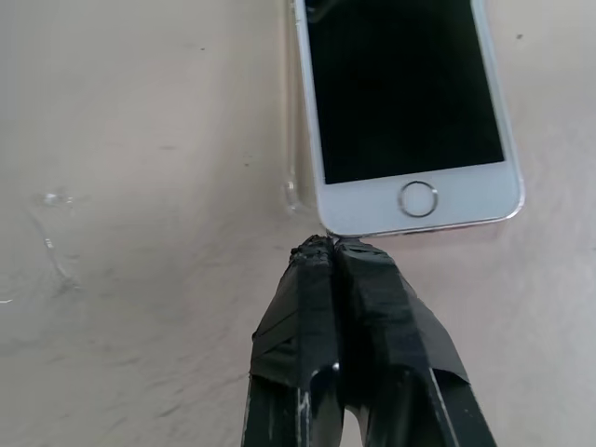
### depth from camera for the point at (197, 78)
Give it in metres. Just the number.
0.131

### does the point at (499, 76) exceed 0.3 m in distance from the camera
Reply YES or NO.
NO

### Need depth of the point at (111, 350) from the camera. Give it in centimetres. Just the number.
12.0

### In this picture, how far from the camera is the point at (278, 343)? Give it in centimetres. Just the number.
6.3

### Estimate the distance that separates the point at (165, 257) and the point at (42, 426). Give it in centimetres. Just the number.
6.7

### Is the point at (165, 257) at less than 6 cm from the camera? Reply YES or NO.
NO

